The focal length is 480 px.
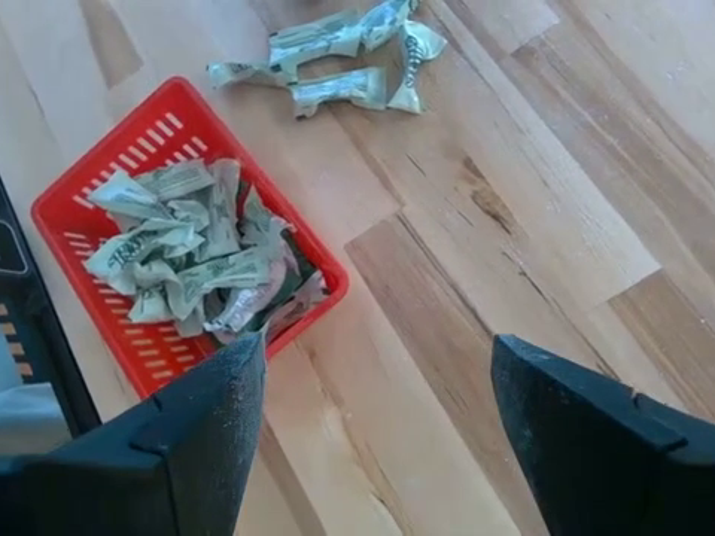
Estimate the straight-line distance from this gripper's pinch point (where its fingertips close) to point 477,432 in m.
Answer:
0.165

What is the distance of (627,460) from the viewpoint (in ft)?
0.214

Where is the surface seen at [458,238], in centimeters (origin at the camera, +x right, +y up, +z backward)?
(5.5, 1.6, -26.9)

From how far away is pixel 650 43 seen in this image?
26.8 centimetres

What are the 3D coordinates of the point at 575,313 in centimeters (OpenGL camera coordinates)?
(11.2, -2.3, -25.2)

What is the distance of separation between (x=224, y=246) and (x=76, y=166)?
0.091m

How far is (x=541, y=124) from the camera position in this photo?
27.2 cm

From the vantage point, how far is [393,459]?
25.5 cm

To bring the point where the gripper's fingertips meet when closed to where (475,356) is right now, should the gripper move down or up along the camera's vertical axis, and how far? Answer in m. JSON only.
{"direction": "down", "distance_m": 0.028}

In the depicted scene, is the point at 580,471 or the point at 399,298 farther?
the point at 399,298

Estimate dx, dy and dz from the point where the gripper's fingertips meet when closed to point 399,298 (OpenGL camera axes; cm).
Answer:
(1.7, 0.2, -16.0)

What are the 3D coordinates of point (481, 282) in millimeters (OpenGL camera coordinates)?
(66, -8, -263)

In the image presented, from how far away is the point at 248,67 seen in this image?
0.981 feet

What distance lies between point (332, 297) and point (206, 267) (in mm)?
82

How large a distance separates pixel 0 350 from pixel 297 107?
54.48 inches

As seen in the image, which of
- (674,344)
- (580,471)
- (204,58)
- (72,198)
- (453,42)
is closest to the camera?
(580,471)

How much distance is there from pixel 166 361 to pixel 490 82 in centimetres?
23.9

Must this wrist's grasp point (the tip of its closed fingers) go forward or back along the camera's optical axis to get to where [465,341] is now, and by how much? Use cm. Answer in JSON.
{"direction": "forward", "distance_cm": 15.0}

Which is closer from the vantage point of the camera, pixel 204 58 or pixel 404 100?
pixel 404 100

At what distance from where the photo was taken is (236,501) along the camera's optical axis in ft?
0.280

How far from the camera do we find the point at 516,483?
243mm

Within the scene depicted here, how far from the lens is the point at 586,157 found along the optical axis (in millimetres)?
264

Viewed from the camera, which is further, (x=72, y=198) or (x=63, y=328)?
(x=63, y=328)

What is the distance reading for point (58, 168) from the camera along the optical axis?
0.326m

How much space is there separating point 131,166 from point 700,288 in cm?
30.9

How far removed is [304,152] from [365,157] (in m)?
0.038

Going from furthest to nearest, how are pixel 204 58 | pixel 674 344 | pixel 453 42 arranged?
1. pixel 204 58
2. pixel 453 42
3. pixel 674 344
